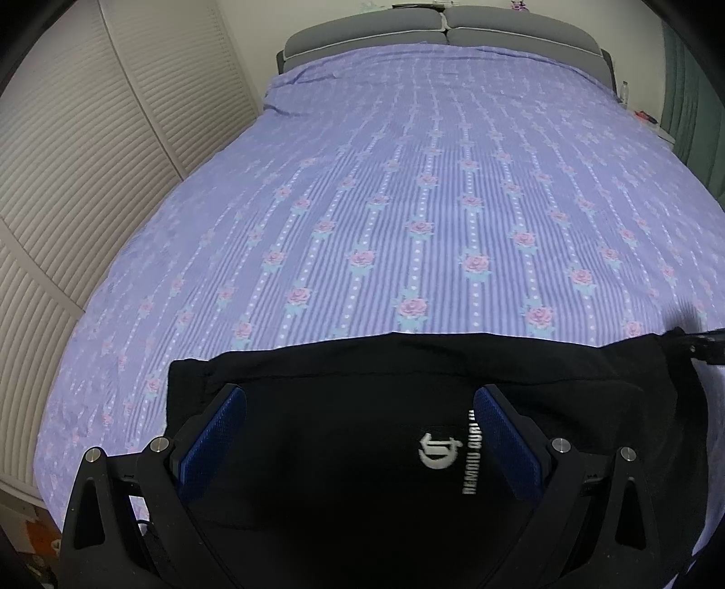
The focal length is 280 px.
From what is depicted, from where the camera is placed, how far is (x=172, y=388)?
208mm

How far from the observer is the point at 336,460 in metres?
0.158

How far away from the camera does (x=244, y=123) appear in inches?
58.46

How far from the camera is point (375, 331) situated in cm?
21.0

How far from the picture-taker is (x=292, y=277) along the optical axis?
265 millimetres

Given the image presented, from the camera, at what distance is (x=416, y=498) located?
13.5 cm

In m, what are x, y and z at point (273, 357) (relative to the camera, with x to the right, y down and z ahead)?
(-0.068, 0.039, 0.205)

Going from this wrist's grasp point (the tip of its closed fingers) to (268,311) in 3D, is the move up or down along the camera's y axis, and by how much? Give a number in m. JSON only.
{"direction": "up", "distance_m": 0.031}

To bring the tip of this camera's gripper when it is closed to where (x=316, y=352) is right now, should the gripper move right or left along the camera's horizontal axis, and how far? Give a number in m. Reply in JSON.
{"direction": "left", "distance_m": 0.032}

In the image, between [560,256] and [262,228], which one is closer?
[560,256]

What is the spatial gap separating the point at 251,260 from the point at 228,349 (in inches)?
4.40

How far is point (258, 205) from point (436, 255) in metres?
0.276

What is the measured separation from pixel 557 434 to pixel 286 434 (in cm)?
17.9

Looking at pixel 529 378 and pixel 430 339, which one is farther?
pixel 430 339

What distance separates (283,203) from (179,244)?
201 millimetres

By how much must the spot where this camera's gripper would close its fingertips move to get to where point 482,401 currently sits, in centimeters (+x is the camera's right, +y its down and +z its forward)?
(5.2, 0.5, -2.6)

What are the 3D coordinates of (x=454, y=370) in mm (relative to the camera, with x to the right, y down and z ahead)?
(61, 41, 170)

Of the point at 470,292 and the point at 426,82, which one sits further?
the point at 426,82

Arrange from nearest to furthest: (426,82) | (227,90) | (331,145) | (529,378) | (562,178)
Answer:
(529,378) → (562,178) → (331,145) → (426,82) → (227,90)

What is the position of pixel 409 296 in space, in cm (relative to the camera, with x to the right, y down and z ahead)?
(3.9, -0.9, 22.0)

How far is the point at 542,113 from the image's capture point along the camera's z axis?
416mm

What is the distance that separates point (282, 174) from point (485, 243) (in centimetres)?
34.4

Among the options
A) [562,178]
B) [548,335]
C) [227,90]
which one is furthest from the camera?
[227,90]

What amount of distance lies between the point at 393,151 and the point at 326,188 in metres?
0.124

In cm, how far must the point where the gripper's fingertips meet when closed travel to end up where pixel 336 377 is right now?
5.8

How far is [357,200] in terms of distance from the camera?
0.311m

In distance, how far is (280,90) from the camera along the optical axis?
84.7 centimetres
